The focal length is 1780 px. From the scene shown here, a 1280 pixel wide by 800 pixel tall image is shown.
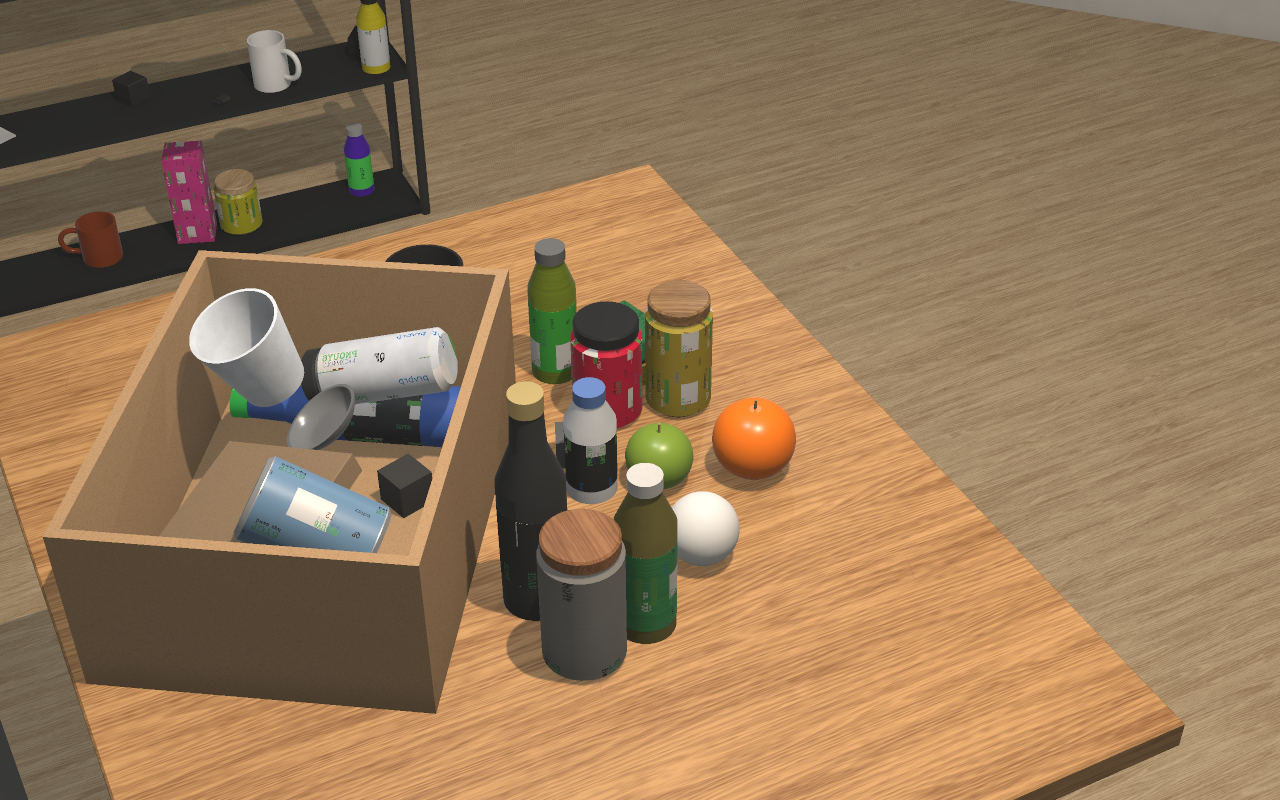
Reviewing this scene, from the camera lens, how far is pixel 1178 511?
274.3 cm

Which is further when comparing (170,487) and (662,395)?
(662,395)

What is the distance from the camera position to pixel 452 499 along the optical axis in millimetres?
1482

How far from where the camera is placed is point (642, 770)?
4.684 ft

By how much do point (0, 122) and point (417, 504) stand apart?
1.79 meters

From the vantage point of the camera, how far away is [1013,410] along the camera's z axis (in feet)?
9.63

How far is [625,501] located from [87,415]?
2.067 feet

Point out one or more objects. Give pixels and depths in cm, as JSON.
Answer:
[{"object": "jar", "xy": [678, 348], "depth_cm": 171.1}]

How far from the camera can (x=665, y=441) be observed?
5.428ft

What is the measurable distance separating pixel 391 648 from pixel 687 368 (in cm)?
44.8

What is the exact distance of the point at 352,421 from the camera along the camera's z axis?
1.70m

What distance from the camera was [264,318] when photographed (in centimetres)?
164.2

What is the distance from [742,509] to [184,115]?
5.885ft

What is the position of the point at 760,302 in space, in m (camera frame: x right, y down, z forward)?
(0.130, -0.105, 1.923)

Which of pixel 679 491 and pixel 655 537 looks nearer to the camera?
pixel 655 537

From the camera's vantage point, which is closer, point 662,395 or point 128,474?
point 128,474

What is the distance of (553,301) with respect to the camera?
1.75 meters

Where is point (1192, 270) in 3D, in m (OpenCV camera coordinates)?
(1.005, -0.235, 3.244)
